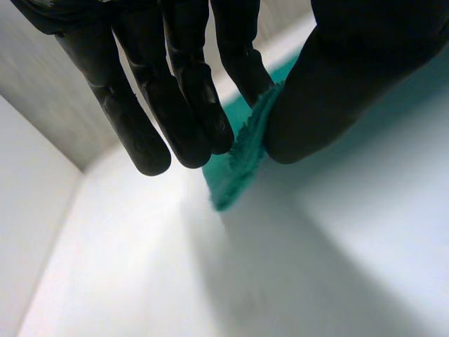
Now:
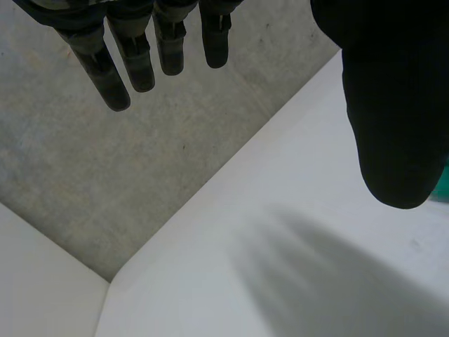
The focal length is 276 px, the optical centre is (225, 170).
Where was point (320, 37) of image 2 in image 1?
out of view
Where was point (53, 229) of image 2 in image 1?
[29, 107]
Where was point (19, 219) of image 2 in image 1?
out of view
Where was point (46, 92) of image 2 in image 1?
out of view
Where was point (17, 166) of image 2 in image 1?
out of view
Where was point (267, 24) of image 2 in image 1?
out of view
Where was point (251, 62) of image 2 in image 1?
out of view
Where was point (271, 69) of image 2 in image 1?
out of view
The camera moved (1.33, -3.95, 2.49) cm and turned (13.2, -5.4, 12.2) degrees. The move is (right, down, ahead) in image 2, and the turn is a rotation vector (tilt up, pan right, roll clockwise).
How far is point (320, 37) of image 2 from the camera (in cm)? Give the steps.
Same point in image 1: out of view, so can't triangulate
Depth by eye ≈ 69.2 cm
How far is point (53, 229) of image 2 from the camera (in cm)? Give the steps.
Same point in image 1: (29, 107)
Lens distortion: small
Corrected for the turn = (29, 107) rotated by (-13.2, 5.4, -12.2) degrees = (65, 210)
Disparity in y = 210 − 229 = -19 px
Pixels from centre = 210 − 170 = 40 px
Depth = (focal length × move down − pixels from centre × move ahead) ÷ disparity = (276 × (-3.95) − 40 × 2.49) ÷ (-19) = (-1090.2 − 99.6) ÷ (-19) = -1189.8 ÷ (-19) = 62.6 cm
